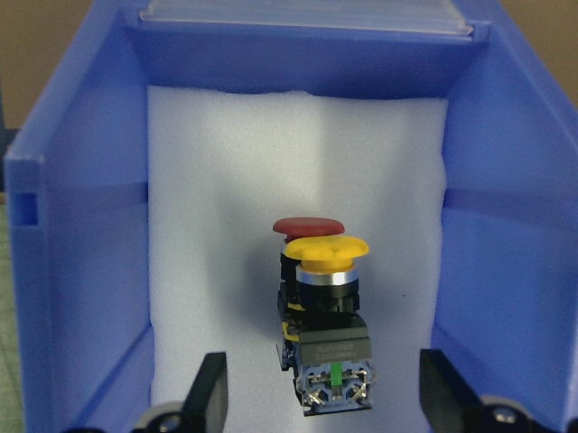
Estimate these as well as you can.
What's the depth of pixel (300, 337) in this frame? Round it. 8 inches
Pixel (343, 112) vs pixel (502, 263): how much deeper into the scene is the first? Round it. 2 inches
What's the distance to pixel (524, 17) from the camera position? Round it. 11 inches
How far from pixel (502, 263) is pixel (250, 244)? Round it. 5 inches
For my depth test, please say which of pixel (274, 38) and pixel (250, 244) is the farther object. pixel (250, 244)
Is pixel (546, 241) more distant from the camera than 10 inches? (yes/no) no
